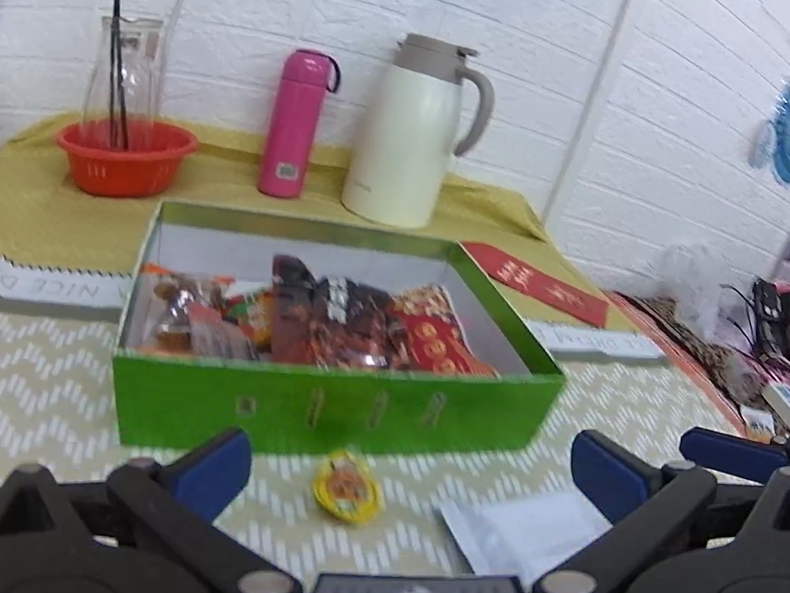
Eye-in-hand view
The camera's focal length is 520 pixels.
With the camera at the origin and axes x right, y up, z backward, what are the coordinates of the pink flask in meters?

[-0.163, 0.236, -0.624]

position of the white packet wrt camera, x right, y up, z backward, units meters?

[0.052, -0.123, -0.263]

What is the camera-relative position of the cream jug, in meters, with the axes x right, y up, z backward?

[-0.008, 0.226, -0.639]

